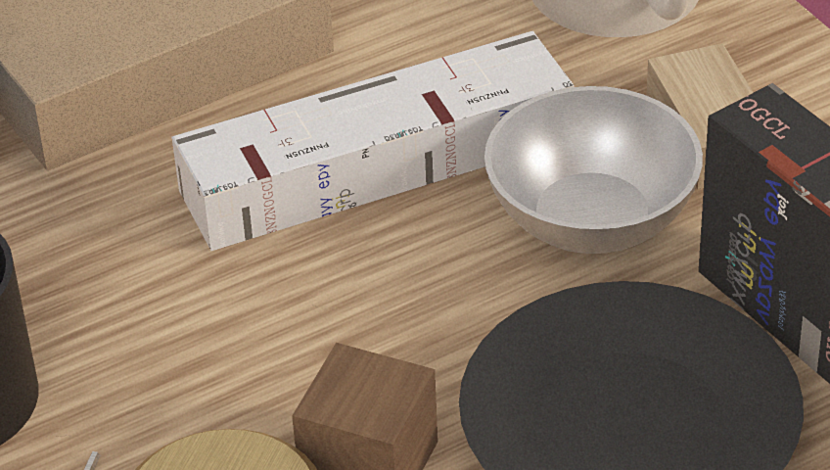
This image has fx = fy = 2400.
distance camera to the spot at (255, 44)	120 cm
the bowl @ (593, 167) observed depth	115 cm
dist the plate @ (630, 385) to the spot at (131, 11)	33 cm
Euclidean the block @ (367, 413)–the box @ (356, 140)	18 cm
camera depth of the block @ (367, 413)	99 cm
